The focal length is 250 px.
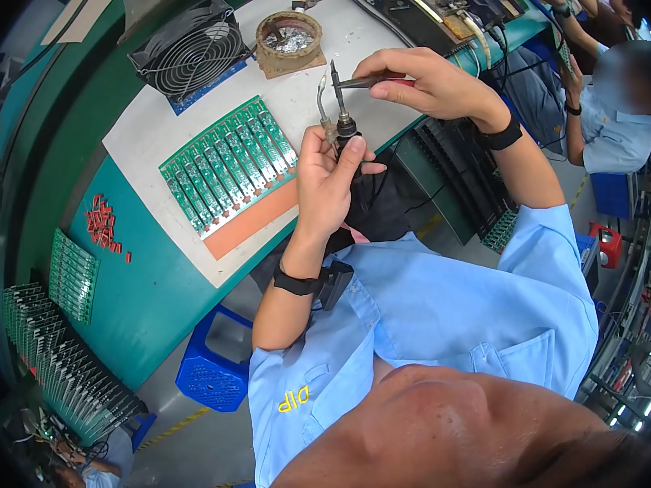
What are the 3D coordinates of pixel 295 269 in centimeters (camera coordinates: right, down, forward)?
(-3.7, 3.1, 30.8)

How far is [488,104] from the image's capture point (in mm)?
194

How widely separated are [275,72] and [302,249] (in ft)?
0.797

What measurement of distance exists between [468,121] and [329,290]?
29.1 centimetres

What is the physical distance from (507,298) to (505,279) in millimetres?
21

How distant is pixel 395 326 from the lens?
0.282m

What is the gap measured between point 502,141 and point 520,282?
164 millimetres

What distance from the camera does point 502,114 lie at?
0.649 ft

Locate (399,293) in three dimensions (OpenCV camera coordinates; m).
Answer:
(0.099, 0.067, 0.321)

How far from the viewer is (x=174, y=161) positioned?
0.907ft

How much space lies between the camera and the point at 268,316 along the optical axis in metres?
0.347

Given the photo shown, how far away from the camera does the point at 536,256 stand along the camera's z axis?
0.729 feet

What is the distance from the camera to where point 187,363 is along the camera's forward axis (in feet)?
2.248

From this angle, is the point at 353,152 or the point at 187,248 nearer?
the point at 353,152

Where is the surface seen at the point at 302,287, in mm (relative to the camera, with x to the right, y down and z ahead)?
(-30, 57, 323)

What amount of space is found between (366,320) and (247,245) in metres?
0.190

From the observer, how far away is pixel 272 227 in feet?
1.067

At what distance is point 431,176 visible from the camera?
62.1 cm

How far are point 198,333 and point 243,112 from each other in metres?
0.747
